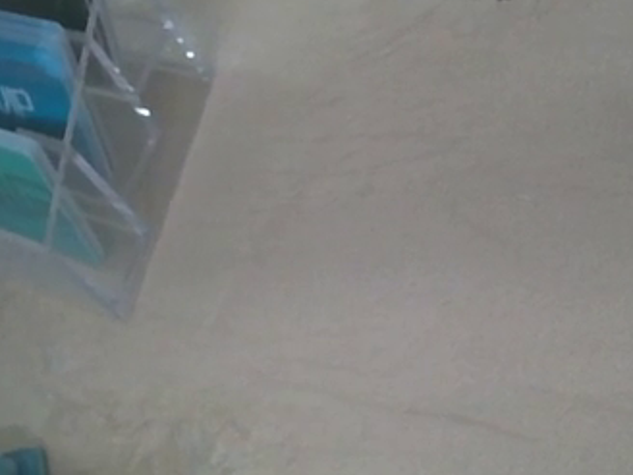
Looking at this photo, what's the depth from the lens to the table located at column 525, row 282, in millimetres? 220 mm
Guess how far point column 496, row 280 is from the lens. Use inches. 8.8 in
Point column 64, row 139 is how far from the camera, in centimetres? 24.0 cm
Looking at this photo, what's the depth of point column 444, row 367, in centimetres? 22.5 cm
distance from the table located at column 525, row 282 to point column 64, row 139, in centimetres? 14.7 cm
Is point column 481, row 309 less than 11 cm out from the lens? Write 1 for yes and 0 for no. 0
